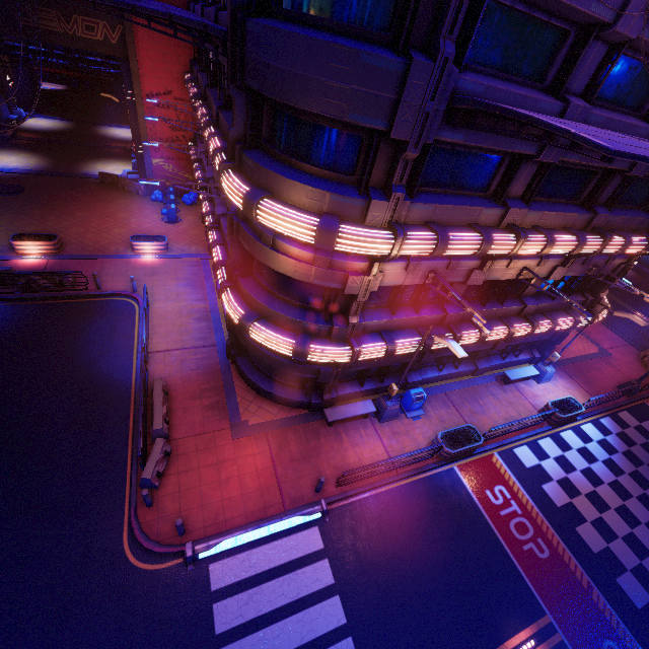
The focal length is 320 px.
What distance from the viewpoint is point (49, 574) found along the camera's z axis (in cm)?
959

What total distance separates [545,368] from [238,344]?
18137 mm

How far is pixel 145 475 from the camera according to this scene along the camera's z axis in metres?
11.1

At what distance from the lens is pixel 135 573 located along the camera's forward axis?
9984 mm

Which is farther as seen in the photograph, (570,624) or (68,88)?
(68,88)

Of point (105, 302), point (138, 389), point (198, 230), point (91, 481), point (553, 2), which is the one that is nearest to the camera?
point (553, 2)

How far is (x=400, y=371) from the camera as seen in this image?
56.5 feet

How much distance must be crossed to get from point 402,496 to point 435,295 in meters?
8.54

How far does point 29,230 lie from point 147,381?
15766mm

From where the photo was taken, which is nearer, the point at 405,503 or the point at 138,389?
the point at 405,503

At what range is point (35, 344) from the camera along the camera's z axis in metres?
15.3

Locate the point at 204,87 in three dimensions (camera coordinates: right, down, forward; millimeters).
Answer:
(-6237, -12291, 16844)

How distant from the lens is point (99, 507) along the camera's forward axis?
36.3 feet

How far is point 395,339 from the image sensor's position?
13.1m

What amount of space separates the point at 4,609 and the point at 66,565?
1.44 metres

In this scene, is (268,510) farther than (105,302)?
No

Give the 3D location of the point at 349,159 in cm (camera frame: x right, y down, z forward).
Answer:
(68, -452, 890)

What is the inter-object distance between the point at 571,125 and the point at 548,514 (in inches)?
598

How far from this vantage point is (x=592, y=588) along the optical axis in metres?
12.2

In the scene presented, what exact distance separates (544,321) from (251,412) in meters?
15.1

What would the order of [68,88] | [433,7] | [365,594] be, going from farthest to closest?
[68,88] > [365,594] > [433,7]

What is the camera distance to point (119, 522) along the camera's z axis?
427 inches

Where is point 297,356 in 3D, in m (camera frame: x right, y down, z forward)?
(-0.98, 1.17, 11.86)
